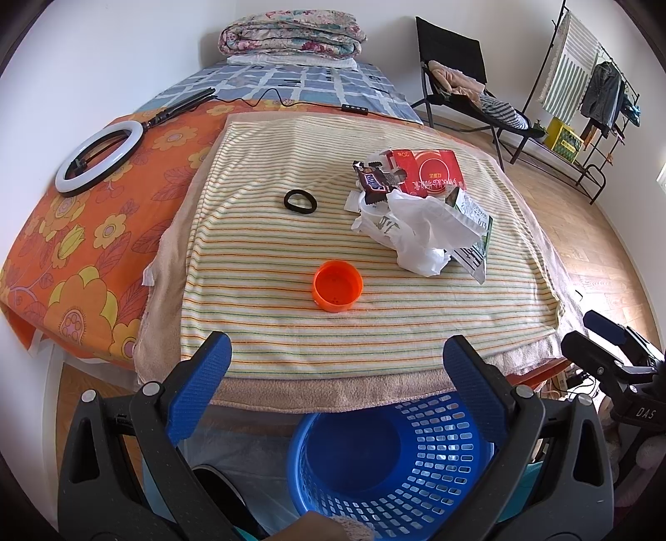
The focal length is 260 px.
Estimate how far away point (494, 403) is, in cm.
6.3
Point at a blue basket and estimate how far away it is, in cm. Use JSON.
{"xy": [391, 462], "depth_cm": 38.0}
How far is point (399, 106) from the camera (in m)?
0.74
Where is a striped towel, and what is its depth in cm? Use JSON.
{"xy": [291, 232], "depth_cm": 28.2}
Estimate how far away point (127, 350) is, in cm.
18.3
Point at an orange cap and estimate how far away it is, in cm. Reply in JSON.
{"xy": [337, 285], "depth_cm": 25.1}
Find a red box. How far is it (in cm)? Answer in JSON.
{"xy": [433, 172], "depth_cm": 35.3}
